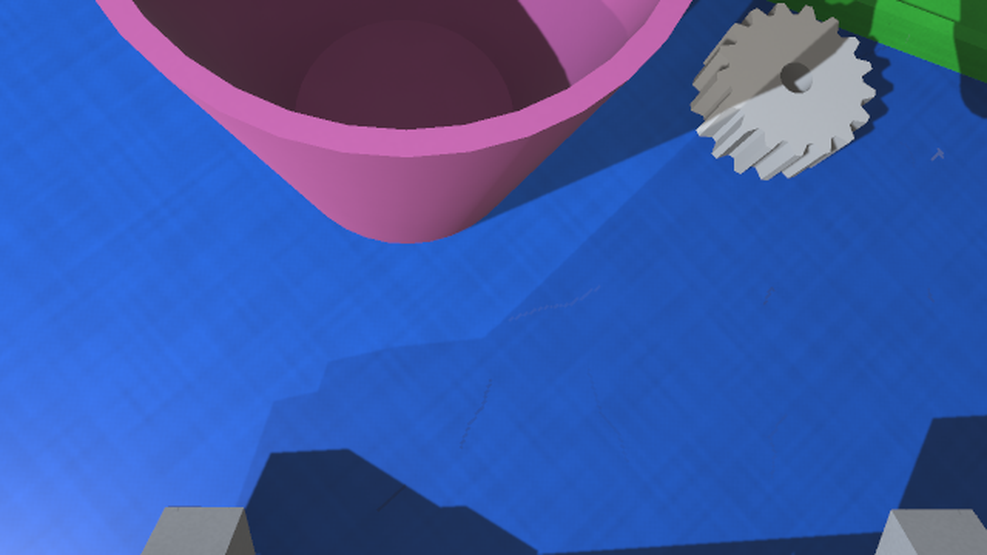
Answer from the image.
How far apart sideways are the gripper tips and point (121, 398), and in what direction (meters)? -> Left by 0.085 m.
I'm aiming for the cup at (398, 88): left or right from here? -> Left.
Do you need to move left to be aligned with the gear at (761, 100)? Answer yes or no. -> No.
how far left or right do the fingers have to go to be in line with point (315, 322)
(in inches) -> Left by 1.9 in.
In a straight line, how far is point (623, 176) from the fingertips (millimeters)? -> 80 mm.
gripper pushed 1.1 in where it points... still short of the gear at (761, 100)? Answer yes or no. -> Yes.
